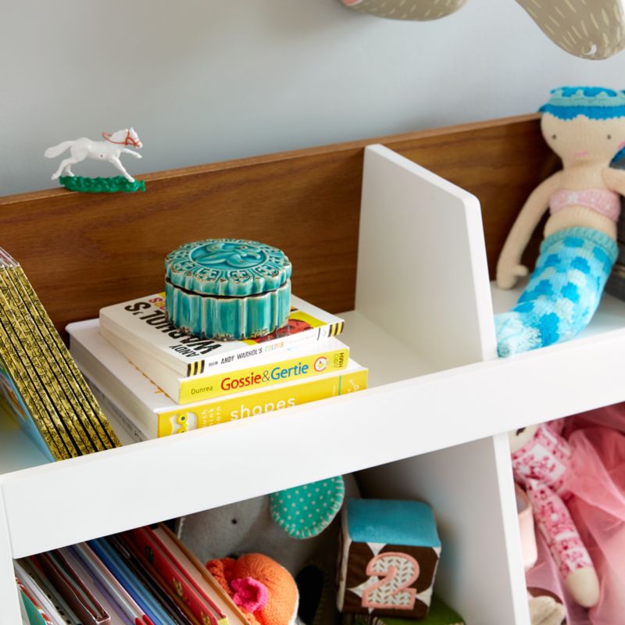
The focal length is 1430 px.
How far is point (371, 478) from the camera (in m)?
1.38
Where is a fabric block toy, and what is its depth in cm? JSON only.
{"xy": [387, 558], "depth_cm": 123.3}
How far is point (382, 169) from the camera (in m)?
1.26
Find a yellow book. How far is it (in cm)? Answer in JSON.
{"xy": [196, 413], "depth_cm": 106.3}
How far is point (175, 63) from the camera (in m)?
1.23
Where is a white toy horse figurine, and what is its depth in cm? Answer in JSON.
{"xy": [97, 151], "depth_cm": 115.7}
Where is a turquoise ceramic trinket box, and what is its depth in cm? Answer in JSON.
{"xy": [227, 289], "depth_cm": 108.2}
